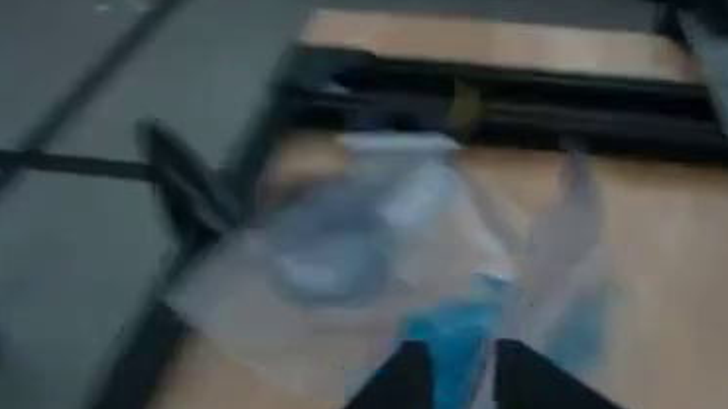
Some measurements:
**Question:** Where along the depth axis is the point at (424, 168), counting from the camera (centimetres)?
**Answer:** about 34 centimetres

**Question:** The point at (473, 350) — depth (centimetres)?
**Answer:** about 26 centimetres

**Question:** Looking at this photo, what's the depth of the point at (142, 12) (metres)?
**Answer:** about 2.28 metres

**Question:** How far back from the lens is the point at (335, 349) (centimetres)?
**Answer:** about 27 centimetres

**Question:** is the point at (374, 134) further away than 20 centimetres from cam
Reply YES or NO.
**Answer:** YES

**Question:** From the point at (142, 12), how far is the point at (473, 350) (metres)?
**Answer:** about 2.28 metres

